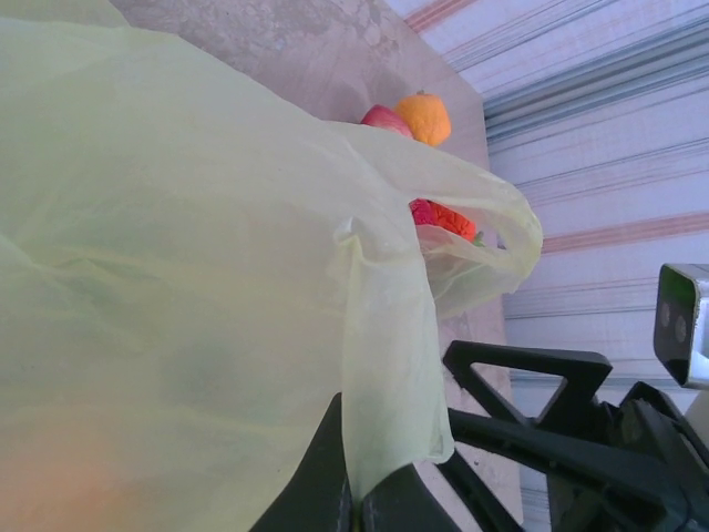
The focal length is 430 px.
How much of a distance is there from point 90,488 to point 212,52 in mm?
288

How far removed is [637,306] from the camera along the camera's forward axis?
2.106ft

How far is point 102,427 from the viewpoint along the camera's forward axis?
8.53 inches

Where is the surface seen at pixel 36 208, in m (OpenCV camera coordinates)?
(-0.158, -0.027, 0.215)

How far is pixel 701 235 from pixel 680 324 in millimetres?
580

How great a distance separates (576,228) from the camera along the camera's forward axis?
704mm

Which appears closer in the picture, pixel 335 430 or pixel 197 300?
pixel 335 430

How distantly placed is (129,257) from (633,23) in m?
0.711

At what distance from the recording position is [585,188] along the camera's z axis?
0.701 metres

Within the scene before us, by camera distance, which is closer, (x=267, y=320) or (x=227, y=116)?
(x=227, y=116)

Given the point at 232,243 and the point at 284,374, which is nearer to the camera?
the point at 232,243

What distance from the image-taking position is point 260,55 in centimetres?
35.6

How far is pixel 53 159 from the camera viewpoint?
0.725 ft

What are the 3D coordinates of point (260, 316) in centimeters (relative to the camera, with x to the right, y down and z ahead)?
(-5.8, 3.4, 27.9)

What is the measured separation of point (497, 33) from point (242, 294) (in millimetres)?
555

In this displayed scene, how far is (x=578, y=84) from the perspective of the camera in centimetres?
70.3

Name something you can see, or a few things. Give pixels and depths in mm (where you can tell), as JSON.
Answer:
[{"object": "red fruit", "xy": [443, 216]}, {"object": "pinkish fruit", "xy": [382, 118], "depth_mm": 400}]

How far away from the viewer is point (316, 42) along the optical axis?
0.417m
